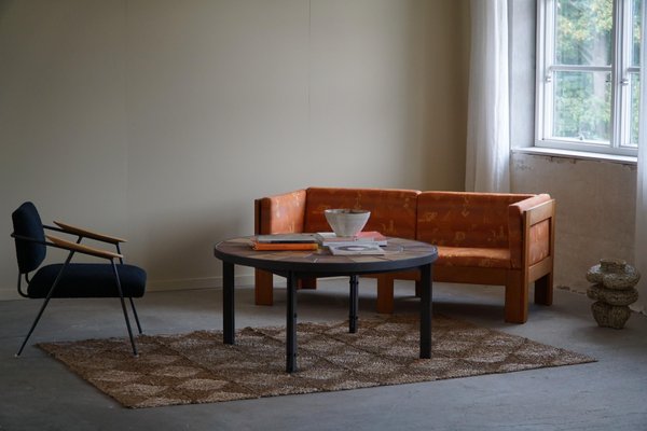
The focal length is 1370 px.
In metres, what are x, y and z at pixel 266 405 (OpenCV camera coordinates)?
(-0.25, 0.85, 6.08)

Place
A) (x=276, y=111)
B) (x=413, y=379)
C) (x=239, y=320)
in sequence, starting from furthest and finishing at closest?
1. (x=276, y=111)
2. (x=239, y=320)
3. (x=413, y=379)

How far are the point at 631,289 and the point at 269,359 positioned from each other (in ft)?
7.62

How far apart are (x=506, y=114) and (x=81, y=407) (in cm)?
497

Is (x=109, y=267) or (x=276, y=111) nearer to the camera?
(x=109, y=267)

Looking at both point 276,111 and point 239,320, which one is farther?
point 276,111

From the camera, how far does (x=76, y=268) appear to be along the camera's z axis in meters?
7.29

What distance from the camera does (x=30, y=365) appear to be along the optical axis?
690 centimetres

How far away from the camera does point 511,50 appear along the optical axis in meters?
10.1

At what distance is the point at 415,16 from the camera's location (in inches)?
406

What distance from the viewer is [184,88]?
9452mm

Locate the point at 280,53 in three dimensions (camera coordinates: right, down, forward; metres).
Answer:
(-0.30, -1.16, 9.77)

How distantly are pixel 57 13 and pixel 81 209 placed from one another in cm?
131

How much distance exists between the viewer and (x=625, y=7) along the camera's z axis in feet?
29.9

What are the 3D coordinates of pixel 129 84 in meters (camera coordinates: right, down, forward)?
(-1.31, -0.89, 9.27)

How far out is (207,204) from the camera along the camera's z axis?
31.6 ft

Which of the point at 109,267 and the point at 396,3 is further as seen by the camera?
the point at 396,3

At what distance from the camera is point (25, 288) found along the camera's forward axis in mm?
9060

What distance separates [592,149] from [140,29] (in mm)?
3222

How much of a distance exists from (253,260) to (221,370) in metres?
0.57

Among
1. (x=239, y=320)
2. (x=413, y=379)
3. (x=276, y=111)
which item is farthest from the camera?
(x=276, y=111)

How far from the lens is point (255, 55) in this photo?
31.7 ft

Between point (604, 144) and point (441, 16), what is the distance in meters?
1.76
